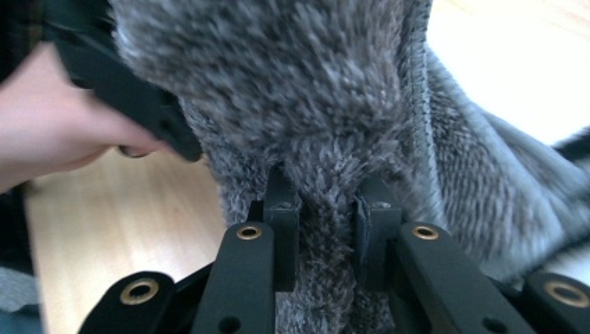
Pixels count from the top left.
Where along the depth axis is the point at [413, 253], counting from the camera in cm? Leave out the unit.
6.3

What is the depth value of the point at [575, 39] in cm? Leave out the unit.
23.0

Distance from camera: which is greater, the point at [557, 128] or the point at [285, 252]?
point at [557, 128]

